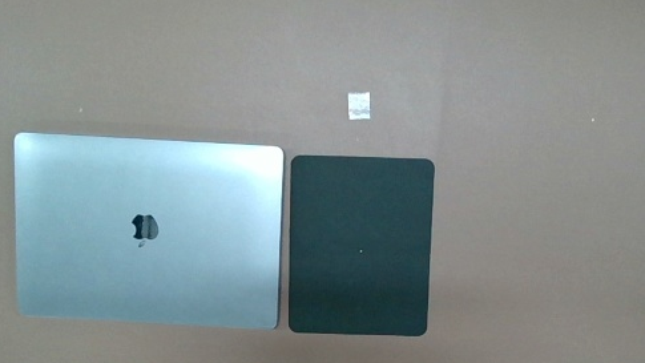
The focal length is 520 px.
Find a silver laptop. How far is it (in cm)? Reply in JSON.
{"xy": [140, 229], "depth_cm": 58.7}
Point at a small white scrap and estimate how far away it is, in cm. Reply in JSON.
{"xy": [358, 101], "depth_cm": 57.7}
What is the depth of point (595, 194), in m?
0.590
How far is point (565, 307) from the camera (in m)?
0.606
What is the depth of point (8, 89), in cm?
57.5
